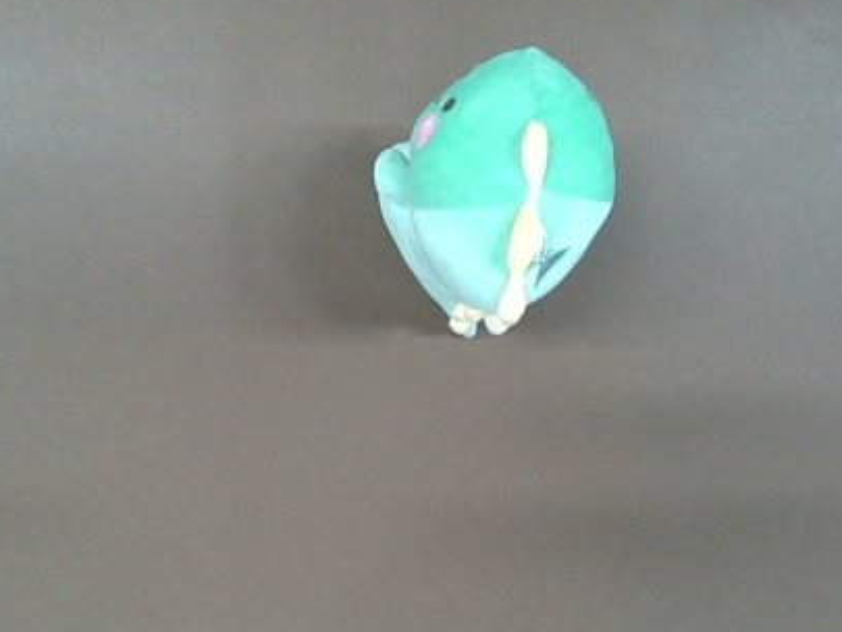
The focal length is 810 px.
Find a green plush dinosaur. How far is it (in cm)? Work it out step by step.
Position in the image: (504, 183)
Edge pixels: (425, 110), (572, 265)
Apparent size = sqrt((572 - 425)**2 + (265 - 110)**2) = 214 px
True size ~ 10.6 cm
Distance from the camera = focal length * true size / apparent size = 810 * 10.6 / 214 = 40.1 cm
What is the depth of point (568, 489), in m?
0.594
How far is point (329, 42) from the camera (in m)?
0.525
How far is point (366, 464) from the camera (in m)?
0.589
